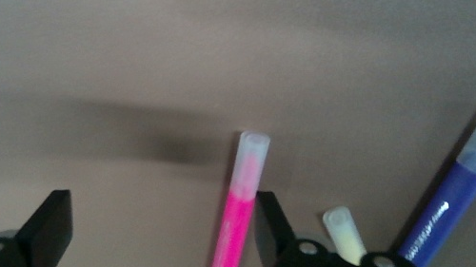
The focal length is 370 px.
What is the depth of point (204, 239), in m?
0.220
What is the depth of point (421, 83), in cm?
17.8
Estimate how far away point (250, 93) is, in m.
0.184
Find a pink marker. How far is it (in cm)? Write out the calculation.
Location: (236, 230)
Edges: (221, 216), (249, 222)
Size in pixels = √((249 − 221)² + (222 − 216)²) = 29 px
Actual size ≈ 1.7 cm
Depth = focal length × actual size / size in pixels = 370 × 1.7 / 29 = 21.7 cm
